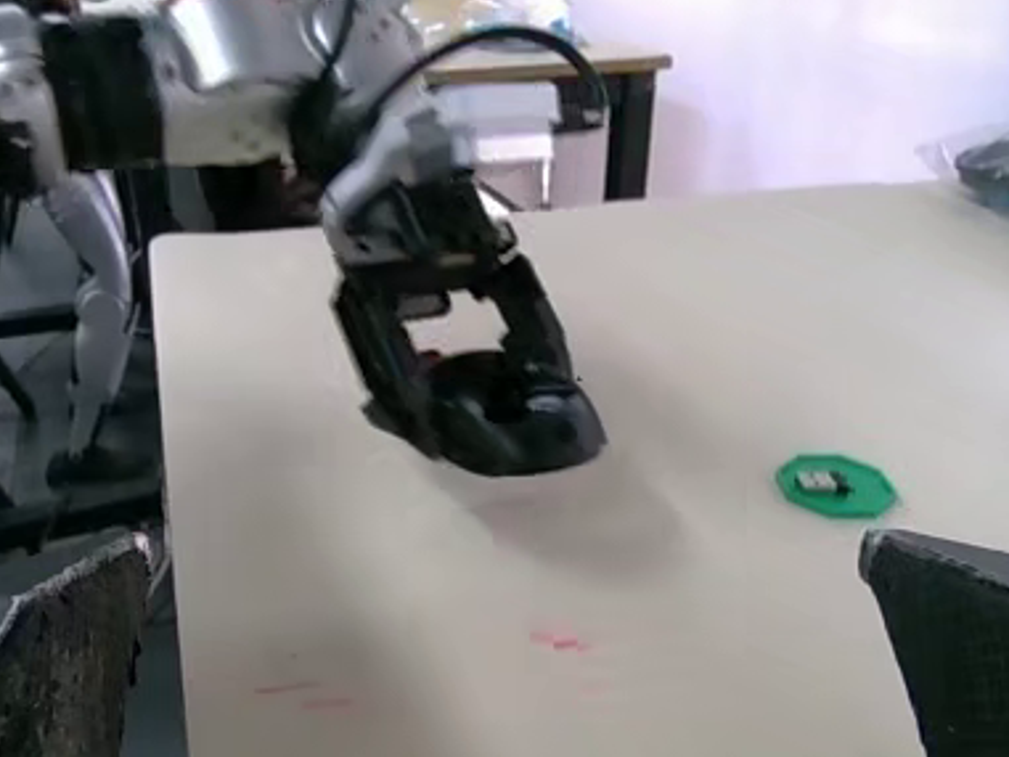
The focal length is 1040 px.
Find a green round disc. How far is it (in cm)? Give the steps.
Position in the image: (822, 483)
Opposite edges: (779, 487), (893, 487)
Apparent size = 893 − 779 = 114 px
Real size ≈ 4.8 cm
Distance = focal length × real size ÷ apparent size = 1040 × 4.8 ÷ 114 = 43.8 cm
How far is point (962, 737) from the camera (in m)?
0.087
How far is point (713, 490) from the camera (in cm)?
44.2
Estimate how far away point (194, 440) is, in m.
0.487
